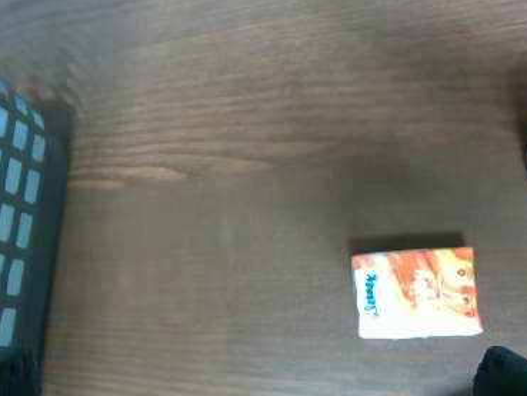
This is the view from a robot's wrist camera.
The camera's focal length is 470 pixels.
The left-right offset of the orange packet seen at (x=416, y=295) with respect to the end effector is 10cm to the right.
In camera coordinates, the orange packet seen at (x=416, y=295) has a depth of 28cm.
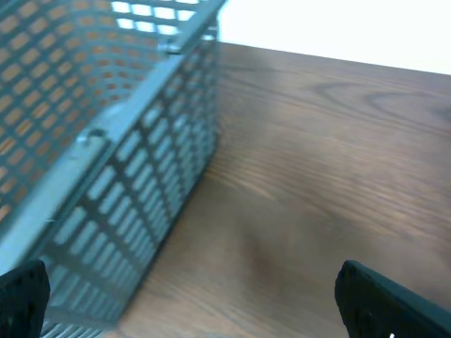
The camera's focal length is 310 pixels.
The left-right offset of the basket seen at (x=53, y=92) with respect to the end effector is 21cm to the left.
In camera coordinates, the basket seen at (x=53, y=92) has a depth of 46cm.
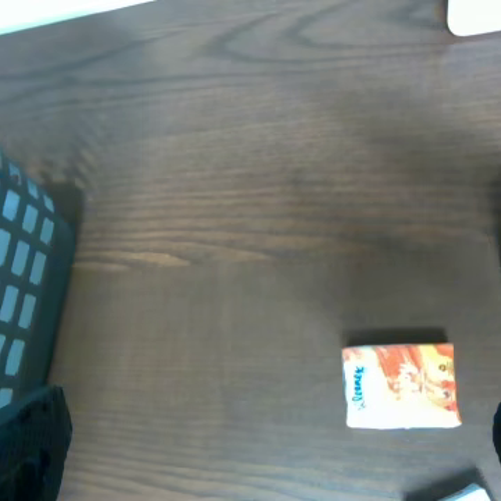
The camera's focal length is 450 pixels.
The left-right offset of the orange packet seen at (x=401, y=390) with respect to the end effector is 8cm to the right.
In camera coordinates, the orange packet seen at (x=401, y=390) has a depth of 29cm.
